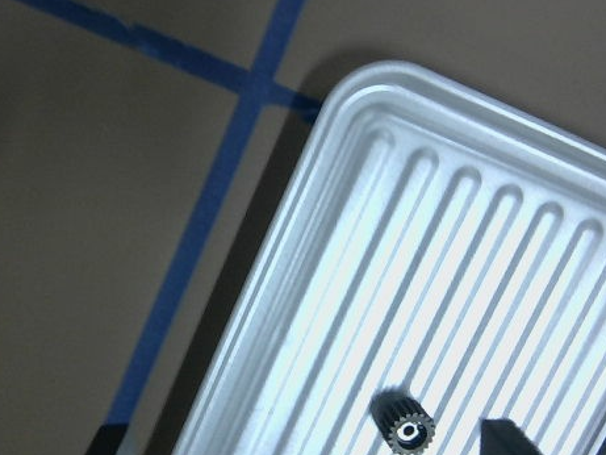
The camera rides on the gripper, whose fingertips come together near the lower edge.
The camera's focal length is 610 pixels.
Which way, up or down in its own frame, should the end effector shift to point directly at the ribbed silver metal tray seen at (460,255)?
Up
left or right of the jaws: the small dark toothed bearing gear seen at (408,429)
Right
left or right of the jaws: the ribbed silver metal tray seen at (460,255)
Right
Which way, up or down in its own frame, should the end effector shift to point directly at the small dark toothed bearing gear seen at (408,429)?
Down
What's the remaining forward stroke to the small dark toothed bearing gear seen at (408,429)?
About 3.9in
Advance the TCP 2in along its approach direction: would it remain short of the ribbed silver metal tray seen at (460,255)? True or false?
True
